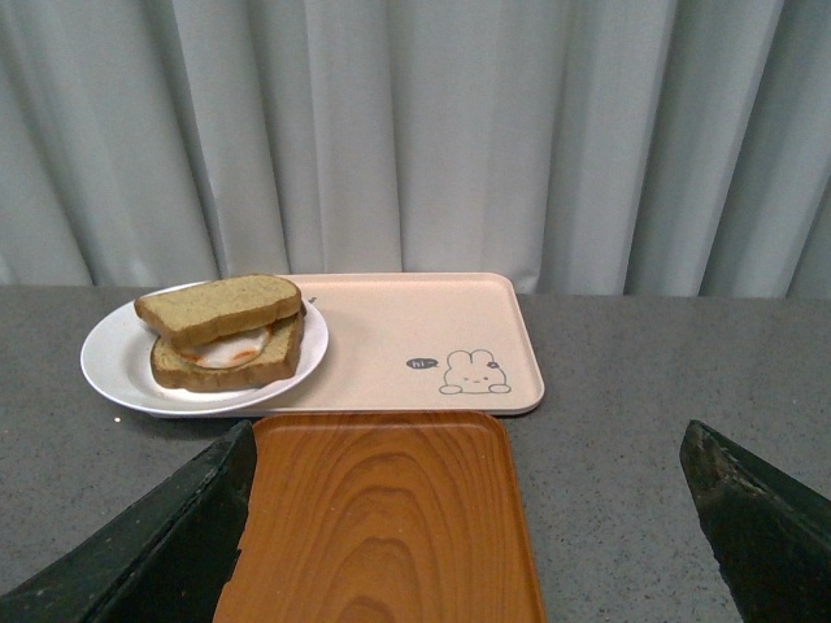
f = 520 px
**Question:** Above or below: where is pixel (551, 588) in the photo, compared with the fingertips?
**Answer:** below

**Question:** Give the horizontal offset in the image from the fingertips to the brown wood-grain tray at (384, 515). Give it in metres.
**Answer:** left 0.031 m

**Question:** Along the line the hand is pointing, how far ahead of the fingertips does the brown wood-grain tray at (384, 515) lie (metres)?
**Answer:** ~0.172 m

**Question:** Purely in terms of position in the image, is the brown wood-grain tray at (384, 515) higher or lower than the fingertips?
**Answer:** lower

